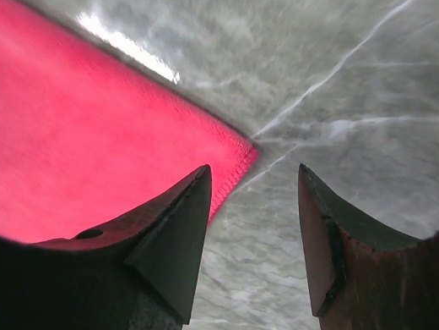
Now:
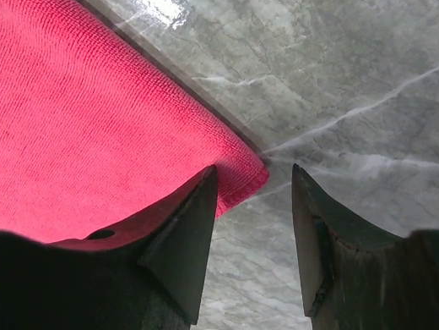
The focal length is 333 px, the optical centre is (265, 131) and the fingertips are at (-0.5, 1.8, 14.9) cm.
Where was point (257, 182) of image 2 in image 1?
[251, 163]
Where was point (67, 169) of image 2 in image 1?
[97, 183]
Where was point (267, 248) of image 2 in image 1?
[272, 226]
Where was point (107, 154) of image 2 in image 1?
[128, 163]
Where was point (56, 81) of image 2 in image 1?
[84, 109]
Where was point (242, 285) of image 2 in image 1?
[259, 269]
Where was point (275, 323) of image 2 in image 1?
[296, 303]
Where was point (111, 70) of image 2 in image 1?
[123, 89]
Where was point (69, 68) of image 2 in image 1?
[91, 95]
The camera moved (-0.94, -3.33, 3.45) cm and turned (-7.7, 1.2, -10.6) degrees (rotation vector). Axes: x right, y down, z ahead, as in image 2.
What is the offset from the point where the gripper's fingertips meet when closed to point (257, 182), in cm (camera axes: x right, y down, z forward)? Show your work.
Match in image 1: (251, 163)
Lens distortion: small
Corrected for the turn = (251, 163) rotated by (7.7, -1.2, 10.6) degrees = (243, 115)
Shift in y = 115 - 182 = -67 px
Pixels from centre = 115 - 131 = -16 px
Depth = (focal length * move down - pixels from centre * move ahead) / shift = (333 * (-3.33) - (-16) * 3.45) / (-67) = (-1108.89 - (-55.2)) / (-67) = -1053.69 / (-67) = 15.7 cm
Right of the camera = (x - centre x) * depth / focal length = (257 - 265) * 15.7 / 333 = -0.4 cm
Down from the camera = (y - centre y) * depth / focal length = (182 - 131) * 15.7 / 333 = 2.4 cm
Offset = (right, down, depth) - fingertips = (-0.4, 2.4, 15.7) - (-0.5, 1.8, 14.9) = (0.1, 0.6, 0.8) cm
Between the fingers? yes
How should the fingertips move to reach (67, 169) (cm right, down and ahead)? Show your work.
Match in image 1: (97, 183)
Lens distortion: small
Corrected for the turn = (97, 183) rotated by (7.7, -1.2, 10.6) degrees = (87, 106)
Shift in y = 106 - 169 = -63 px
Pixels from centre = 106 - 131 = -25 px
Depth = (focal length * move down - pixels from centre * move ahead) / shift = (333 * (-3.33) - (-25) * 3.45) / (-63) = (-1108.89 - (-86.25)) / (-63) = -1022.64 / (-63) = 16.2 cm
Right of the camera = (x - centre x) * depth / focal length = (67 - 265) * 16.2 / 333 = -9.6 cm
Down from the camera = (y - centre y) * depth / focal length = (169 - 131) * 16.2 / 333 = 1.8 cm
Offset = (right, down, depth) - fingertips = (-9.6, 1.8, 16.2) - (-0.5, 1.8, 14.9) = (-9.1, 0.0, 1.3) cm
Between the fingers? no
